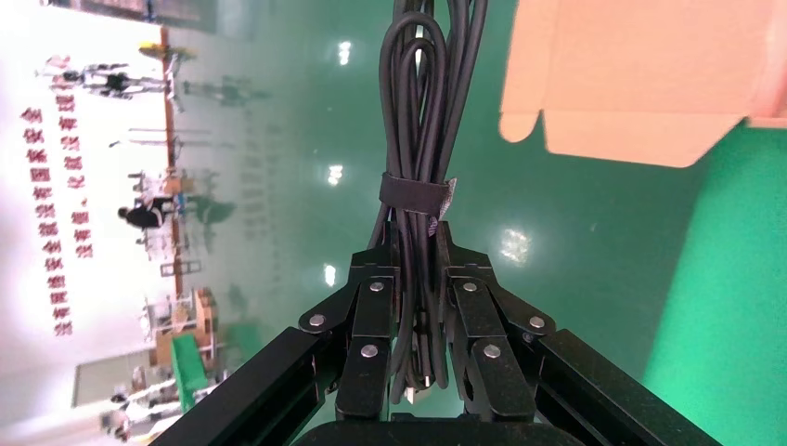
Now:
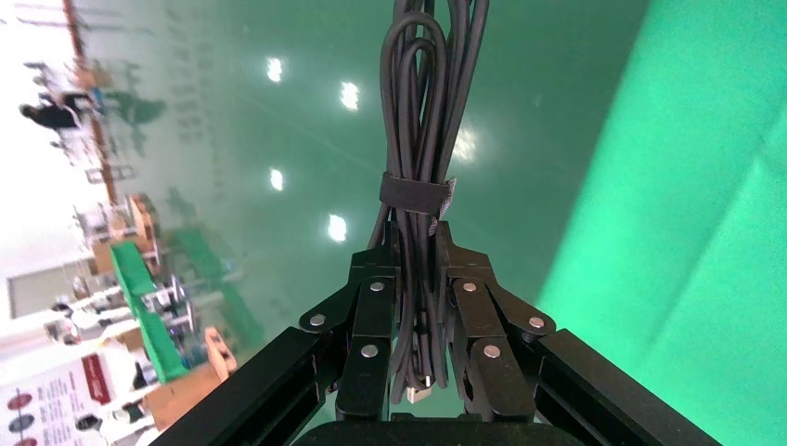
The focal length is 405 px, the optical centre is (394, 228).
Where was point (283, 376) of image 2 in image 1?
on the gripper
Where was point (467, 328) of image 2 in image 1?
on the gripper
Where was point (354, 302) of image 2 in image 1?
on the gripper
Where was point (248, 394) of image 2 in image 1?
on the gripper
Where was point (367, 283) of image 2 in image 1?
on the gripper
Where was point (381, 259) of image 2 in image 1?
on the gripper
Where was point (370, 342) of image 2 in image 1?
on the gripper
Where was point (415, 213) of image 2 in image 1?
on the gripper
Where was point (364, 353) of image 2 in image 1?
on the gripper
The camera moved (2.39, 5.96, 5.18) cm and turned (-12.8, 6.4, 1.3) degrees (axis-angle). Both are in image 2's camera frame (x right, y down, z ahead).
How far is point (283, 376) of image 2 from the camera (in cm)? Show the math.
In image 1: it moves with the camera, so can't triangulate
Depth ≈ 9.0 cm
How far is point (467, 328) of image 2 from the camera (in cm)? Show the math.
In image 1: it moves with the camera, so can't triangulate
Depth ≈ 10.4 cm
